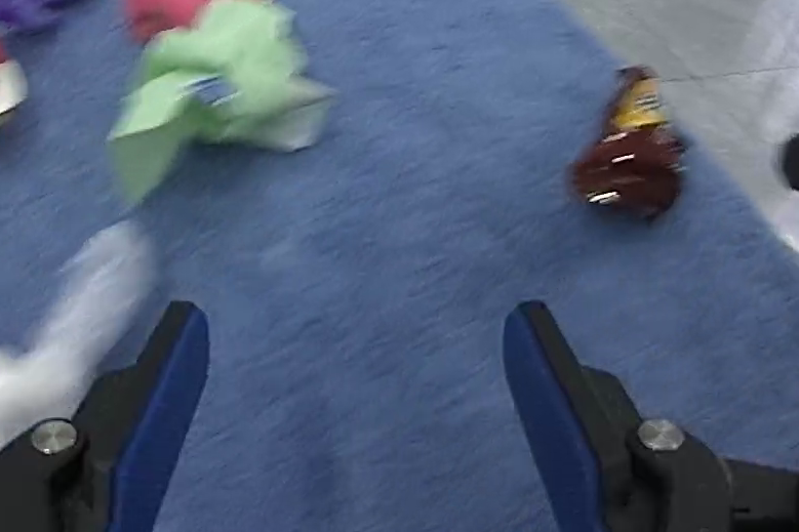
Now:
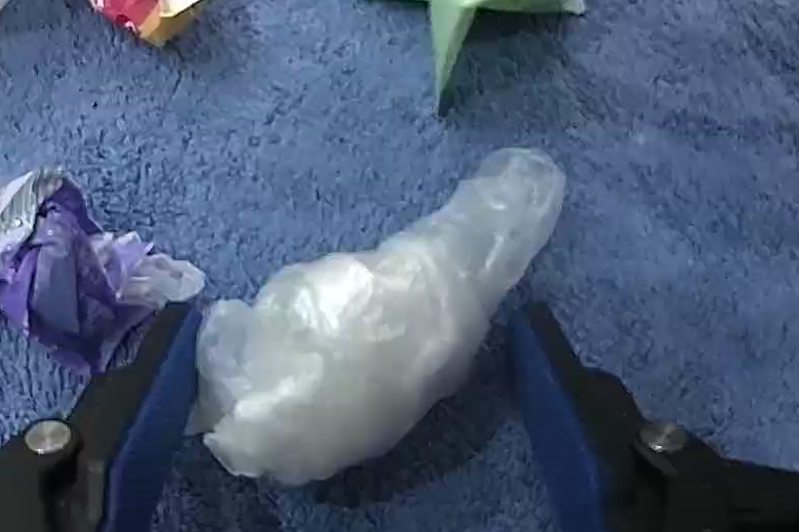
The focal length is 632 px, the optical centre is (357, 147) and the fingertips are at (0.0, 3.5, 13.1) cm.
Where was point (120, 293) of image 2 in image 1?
out of view
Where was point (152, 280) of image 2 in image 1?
out of view
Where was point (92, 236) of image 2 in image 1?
out of view
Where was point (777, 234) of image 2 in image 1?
[369, 335]
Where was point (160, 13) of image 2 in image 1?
out of view
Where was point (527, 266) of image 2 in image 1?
[118, 336]
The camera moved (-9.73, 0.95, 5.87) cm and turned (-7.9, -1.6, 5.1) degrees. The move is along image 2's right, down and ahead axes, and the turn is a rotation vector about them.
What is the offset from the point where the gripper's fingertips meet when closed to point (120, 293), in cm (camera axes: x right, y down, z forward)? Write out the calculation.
Match in image 1: out of view, so can't triangulate
Depth: about 11.5 cm
Right of the camera: about -4.6 cm
Down from the camera: about 2.9 cm
Offset = (right, down, depth) - fingertips = (-4.6, 2.9, 11.5) - (0.0, 3.5, 13.1) = (-4.6, -0.6, -1.6) cm
Is that point where the fingertips would close? maybe
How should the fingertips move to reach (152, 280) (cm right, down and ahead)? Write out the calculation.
Match in image 1: out of view, so can't triangulate
Depth: about 12.1 cm
Right of the camera: about -4.2 cm
Down from the camera: about 2.7 cm
Offset = (right, down, depth) - fingertips = (-4.2, 2.7, 12.1) - (0.0, 3.5, 13.1) = (-4.2, -0.8, -1.0) cm
Is that point where the fingertips would close? maybe
